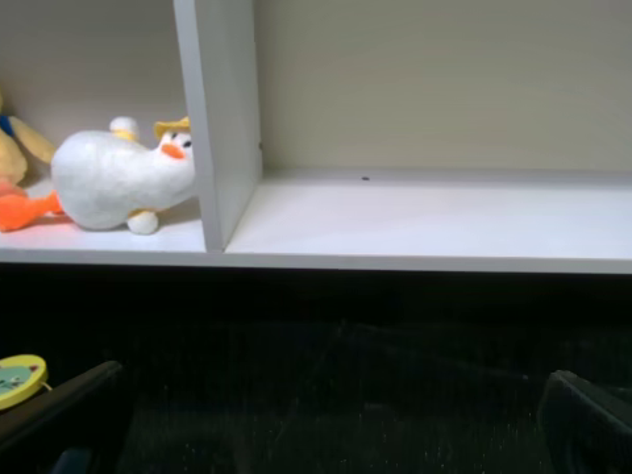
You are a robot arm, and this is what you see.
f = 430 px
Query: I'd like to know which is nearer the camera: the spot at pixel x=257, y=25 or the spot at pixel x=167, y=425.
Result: Closer: the spot at pixel x=167, y=425
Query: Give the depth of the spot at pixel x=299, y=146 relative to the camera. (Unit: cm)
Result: I'd estimate 46.8 cm.
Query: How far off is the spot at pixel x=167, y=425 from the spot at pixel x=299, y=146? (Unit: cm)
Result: Straight line: 29.6 cm.
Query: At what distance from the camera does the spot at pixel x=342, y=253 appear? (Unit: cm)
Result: Somewhere near 31.7 cm.
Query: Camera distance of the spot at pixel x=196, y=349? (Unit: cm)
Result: Depth: 36.2 cm.
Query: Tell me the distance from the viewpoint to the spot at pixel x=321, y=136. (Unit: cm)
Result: Maybe 46.1 cm.
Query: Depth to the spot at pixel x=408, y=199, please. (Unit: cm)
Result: It's 40.5 cm away.
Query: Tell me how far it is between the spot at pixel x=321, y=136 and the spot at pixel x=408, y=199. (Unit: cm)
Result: About 12.2 cm apart.
